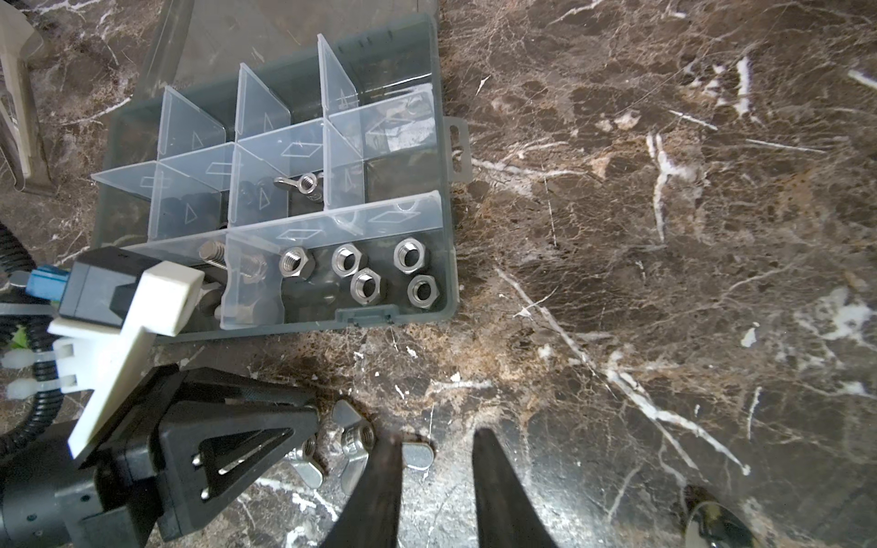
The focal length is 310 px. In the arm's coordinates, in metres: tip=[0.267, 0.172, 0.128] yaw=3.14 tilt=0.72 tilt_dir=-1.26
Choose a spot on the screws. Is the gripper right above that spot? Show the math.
Screws: at (213, 254)
Spot straight below the gripper: (482, 390)
Gap right in the picture ≈ -0.175 m
Gap up in the picture ≈ 0.087 m
Picture right, in the arm's axes = (cos(yaw), sin(yaw)) = (cos(3.14), sin(3.14)) = (-1.000, 0.002)
Picture up, in the arm's axes = (-sin(yaw), cos(yaw)) = (-0.002, -1.000)
Move = gap right × picture right + gap up × picture up = -0.175 × (-1.000, 0.002) + 0.087 × (-0.002, -1.000) = (0.175, -0.087) m
Goal = tip + move = (0.267, 0.172) + (0.175, -0.087) = (0.442, 0.085) m
Distance to move = √(0.175² + (-0.087)²) = 0.195 m
Lined up (within 0.02 m)? 0.195 ≥ 0.02, so no
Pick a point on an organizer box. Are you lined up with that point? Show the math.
Organizer box: at (451, 265)
Spot straight below the gripper: (482, 390)
Gap right in the picture ≈ -0.009 m
Gap up in the picture ≈ 0.070 m
Picture right, in the arm's axes = (cos(yaw), sin(yaw)) = (cos(3.14), sin(3.14)) = (-1.000, 0.002)
Picture up, in the arm's axes = (-sin(yaw), cos(yaw)) = (-0.002, -1.000)
Move = gap right × picture right + gap up × picture up = -0.009 × (-1.000, 0.002) + 0.070 × (-0.002, -1.000) = (0.009, -0.070) m
Goal = tip + move = (0.267, 0.172) + (0.009, -0.070) = (0.276, 0.102) m
Distance to move = √(0.009² + (-0.070)²) = 0.071 m
Lined up (within 0.02 m)? 0.071 ≥ 0.02, so no
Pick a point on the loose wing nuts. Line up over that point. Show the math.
Loose wing nuts: at (353, 439)
Spot straight below the gripper: (482, 390)
Gap right in the picture ≈ -0.083 m
Gap up in the picture ≈ -0.028 m
Picture right, in the arm's axes = (cos(yaw), sin(yaw)) = (cos(3.14), sin(3.14)) = (-1.000, 0.002)
Picture up, in the arm's axes = (-sin(yaw), cos(yaw)) = (-0.002, -1.000)
Move = gap right × picture right + gap up × picture up = -0.083 × (-1.000, 0.002) + (-0.028) × (-0.002, -1.000) = (0.083, 0.028) m
Goal = tip + move = (0.267, 0.172) + (0.083, 0.028) = (0.350, 0.200) m
Distance to move = √(0.083² + 0.028²) = 0.088 m
Lined up already (within 0.02 m)? 0.088 ≥ 0.02, so no
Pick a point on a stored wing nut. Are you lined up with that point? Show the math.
Stored wing nut: at (299, 183)
Spot straight below the gripper: (482, 390)
Gap right in the picture ≈ -0.138 m
Gap up in the picture ≈ 0.148 m
Picture right, in the arm's axes = (cos(yaw), sin(yaw)) = (cos(3.14), sin(3.14)) = (-1.000, 0.002)
Picture up, in the arm's axes = (-sin(yaw), cos(yaw)) = (-0.002, -1.000)
Move = gap right × picture right + gap up × picture up = -0.138 × (-1.000, 0.002) + 0.148 × (-0.002, -1.000) = (0.138, -0.148) m
Goal = tip + move = (0.267, 0.172) + (0.138, -0.148) = (0.405, 0.024) m
Distance to move = √(0.138² + (-0.148)²) = 0.202 m
Lined up (within 0.02 m)? 0.202 ≥ 0.02, so no
